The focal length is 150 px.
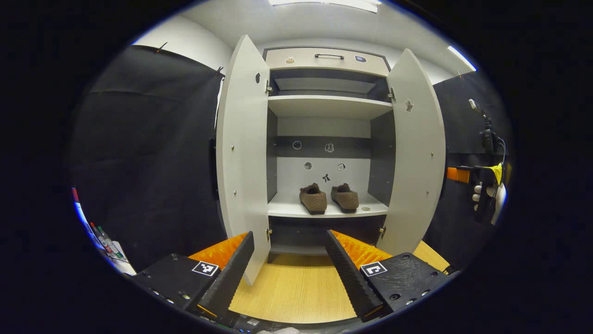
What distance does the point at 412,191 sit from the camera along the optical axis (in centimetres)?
33.7

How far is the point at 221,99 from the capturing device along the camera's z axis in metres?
0.226

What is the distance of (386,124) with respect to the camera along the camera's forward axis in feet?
1.722

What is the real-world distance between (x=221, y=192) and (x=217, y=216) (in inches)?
42.93

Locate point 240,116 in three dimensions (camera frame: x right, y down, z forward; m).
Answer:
(-0.123, -0.134, 0.294)

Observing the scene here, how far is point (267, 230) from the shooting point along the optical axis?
0.515 m

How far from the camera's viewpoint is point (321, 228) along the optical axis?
706mm

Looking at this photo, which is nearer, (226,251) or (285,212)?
(226,251)

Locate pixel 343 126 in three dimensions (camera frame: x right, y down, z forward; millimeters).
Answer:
(258, -267, 753)

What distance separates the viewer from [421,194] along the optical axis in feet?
0.951

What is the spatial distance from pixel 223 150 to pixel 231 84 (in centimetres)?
15.4

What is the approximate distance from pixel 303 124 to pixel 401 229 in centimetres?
71.6

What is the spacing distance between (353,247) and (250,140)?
0.350m

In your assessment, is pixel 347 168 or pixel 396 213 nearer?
pixel 396 213

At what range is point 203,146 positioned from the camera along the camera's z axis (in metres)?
0.927

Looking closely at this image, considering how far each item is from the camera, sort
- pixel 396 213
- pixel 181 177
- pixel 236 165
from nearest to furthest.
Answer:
pixel 236 165, pixel 396 213, pixel 181 177

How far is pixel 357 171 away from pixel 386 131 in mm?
316

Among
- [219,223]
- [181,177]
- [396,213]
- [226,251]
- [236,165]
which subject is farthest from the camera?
[219,223]

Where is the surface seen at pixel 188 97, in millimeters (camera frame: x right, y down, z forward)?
(-727, -554, 692)

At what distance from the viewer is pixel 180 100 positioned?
0.636 metres

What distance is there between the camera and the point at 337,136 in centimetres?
76.2

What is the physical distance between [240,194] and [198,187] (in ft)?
2.745

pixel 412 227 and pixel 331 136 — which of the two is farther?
pixel 331 136
